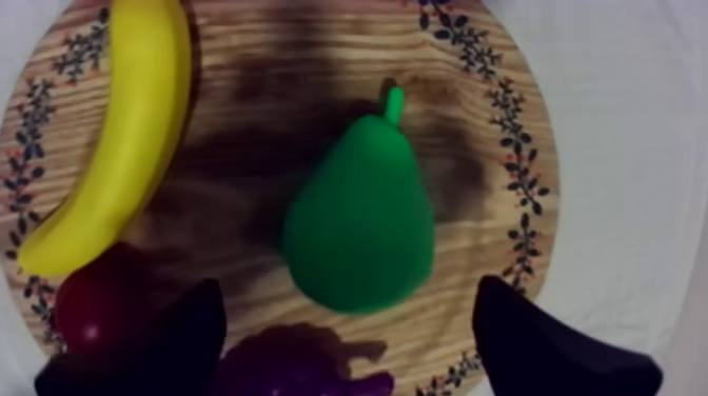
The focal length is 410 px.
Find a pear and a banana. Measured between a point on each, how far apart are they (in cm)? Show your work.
Pear: at (357, 233), depth ~ 15.5 cm
Banana: at (151, 51), depth ~ 13.1 cm
Offset across the image ~ 10.4 cm
Depth offset = 15.5 - 13.1 = 2.4 cm
Total distance = sqrt(offset across the image**2 + depth offset**2) = sqrt(10.4**2 + 2.4**2) = 10.7 cm
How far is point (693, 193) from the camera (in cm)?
26.2
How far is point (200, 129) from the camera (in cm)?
17.6
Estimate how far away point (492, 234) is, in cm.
21.7
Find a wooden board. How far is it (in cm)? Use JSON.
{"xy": [298, 58], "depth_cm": 17.5}
